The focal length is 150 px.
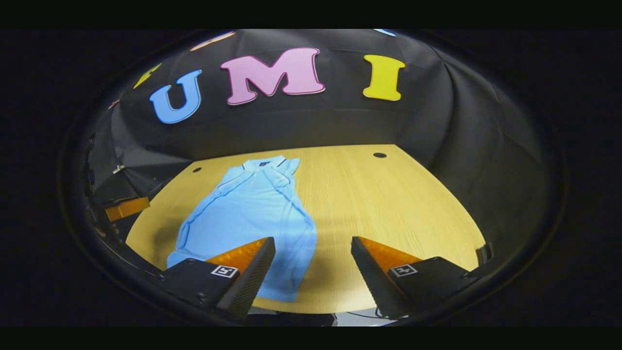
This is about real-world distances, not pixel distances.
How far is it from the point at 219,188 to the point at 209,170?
25.9cm

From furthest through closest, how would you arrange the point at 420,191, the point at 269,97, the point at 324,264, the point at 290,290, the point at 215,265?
the point at 269,97 > the point at 420,191 > the point at 324,264 > the point at 290,290 > the point at 215,265

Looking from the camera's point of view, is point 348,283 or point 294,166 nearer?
point 348,283

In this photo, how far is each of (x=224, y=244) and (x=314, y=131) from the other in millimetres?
598

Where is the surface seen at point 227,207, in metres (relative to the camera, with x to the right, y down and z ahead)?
(-0.244, 0.069, 0.370)

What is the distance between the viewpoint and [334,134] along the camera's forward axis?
633 millimetres

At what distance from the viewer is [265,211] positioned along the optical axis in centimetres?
35.7

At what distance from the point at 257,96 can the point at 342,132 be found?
423 mm

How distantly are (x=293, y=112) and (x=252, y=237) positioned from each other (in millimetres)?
533

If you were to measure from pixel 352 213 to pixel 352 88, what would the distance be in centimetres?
51.6

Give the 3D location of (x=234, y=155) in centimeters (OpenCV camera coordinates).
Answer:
(-41.9, -19.2, 70.9)

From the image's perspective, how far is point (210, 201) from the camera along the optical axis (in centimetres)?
38.6

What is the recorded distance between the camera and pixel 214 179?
0.52 m

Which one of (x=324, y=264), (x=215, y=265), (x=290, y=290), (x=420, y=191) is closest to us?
(x=215, y=265)

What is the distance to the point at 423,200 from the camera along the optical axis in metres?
0.32

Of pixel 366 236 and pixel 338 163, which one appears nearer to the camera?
pixel 366 236

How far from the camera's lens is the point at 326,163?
551 mm

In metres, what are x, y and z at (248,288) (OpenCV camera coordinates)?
(-0.041, 0.074, 0.064)

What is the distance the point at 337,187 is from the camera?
1.375 feet

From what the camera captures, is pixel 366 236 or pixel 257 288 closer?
pixel 257 288

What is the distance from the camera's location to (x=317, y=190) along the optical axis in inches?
16.51

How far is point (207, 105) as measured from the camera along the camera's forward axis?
403 millimetres

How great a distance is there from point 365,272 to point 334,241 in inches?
7.09
